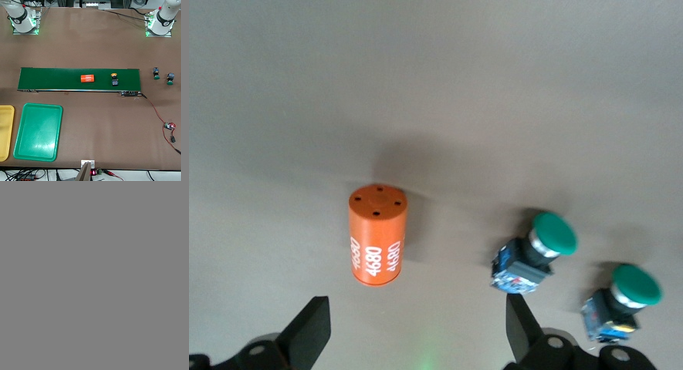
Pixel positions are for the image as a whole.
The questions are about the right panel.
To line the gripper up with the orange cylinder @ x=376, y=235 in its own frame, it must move 2.0 centimetres up.
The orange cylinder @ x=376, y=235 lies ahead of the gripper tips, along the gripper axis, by 6.7 centimetres.
